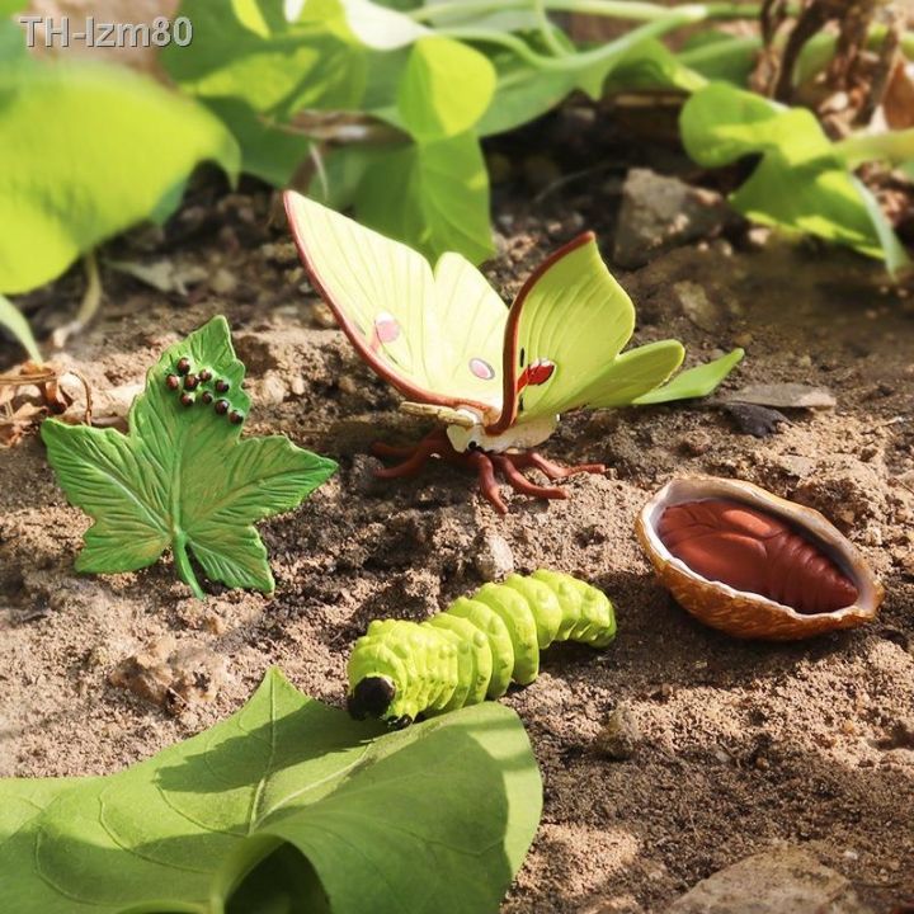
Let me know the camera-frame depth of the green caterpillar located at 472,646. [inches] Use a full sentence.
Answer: The green caterpillar located at 472,646 has a depth from the camera of 16.3 in.
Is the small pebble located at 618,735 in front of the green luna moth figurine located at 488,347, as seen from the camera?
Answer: Yes
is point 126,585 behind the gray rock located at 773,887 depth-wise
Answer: Yes
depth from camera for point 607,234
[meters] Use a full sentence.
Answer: The estimated depth of point 607,234 from the camera is 0.615 m.
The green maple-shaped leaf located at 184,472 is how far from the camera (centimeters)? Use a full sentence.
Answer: Looking through the camera, the green maple-shaped leaf located at 184,472 is about 44.6 cm away.
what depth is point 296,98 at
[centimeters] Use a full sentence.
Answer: The estimated depth of point 296,98 from the camera is 61.1 cm.
